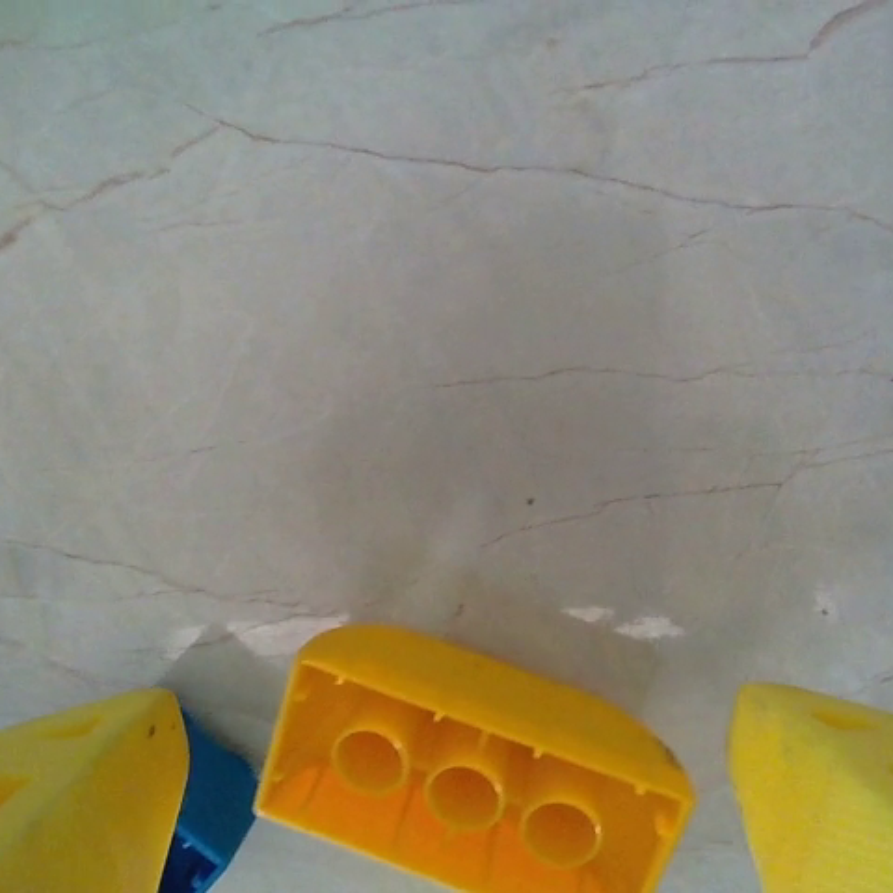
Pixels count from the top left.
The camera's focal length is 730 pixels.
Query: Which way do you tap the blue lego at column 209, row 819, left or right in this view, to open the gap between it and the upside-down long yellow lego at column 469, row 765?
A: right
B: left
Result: B
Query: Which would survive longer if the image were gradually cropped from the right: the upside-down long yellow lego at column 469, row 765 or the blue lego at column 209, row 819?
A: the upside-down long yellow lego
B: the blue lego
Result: B
